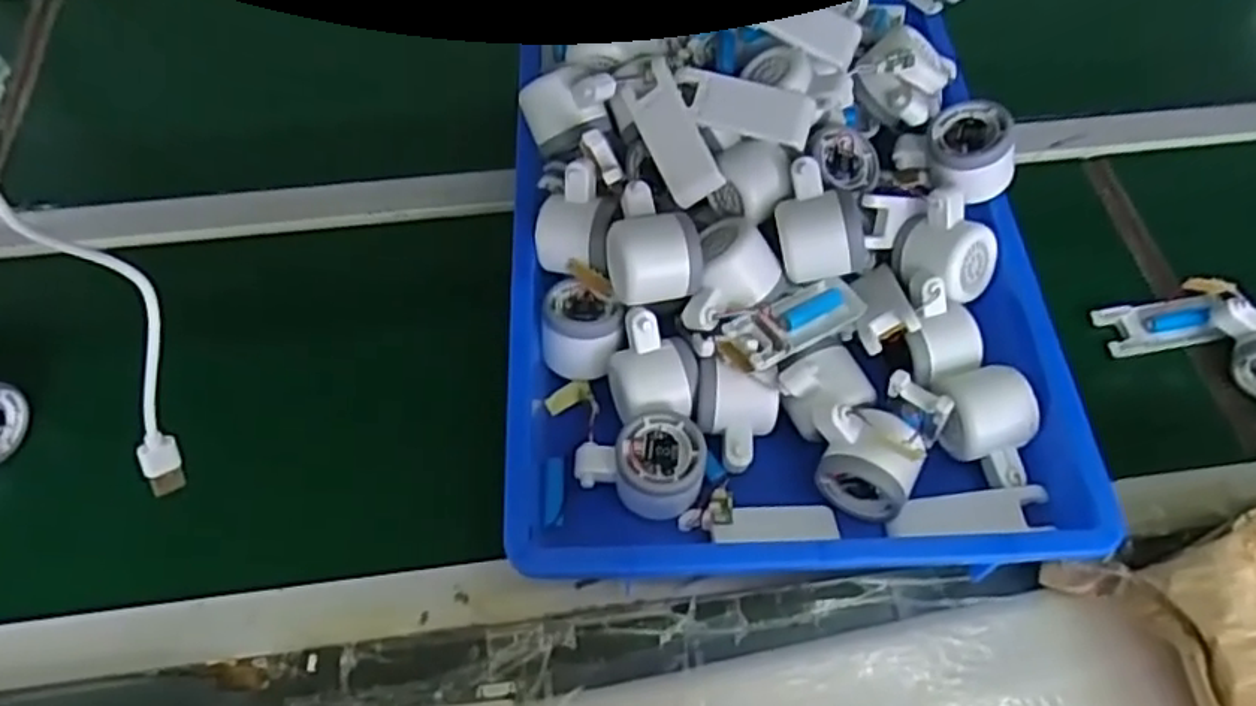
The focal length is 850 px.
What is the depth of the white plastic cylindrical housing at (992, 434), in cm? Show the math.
Edge pixels: (993, 364), (993, 488)
True size ≈ 8.2 cm
Apparent size = 488 − 364 = 124 px
Depth = focal length × true size ÷ apparent size = 850 × 8.2 ÷ 124 = 56.2 cm
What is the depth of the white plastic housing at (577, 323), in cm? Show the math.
Edge pixels: (572, 279), (572, 381)
True size ≈ 7.3 cm
Apparent size = 381 − 279 = 102 px
Depth = focal length × true size ÷ apparent size = 850 × 7.3 ÷ 102 = 60.8 cm
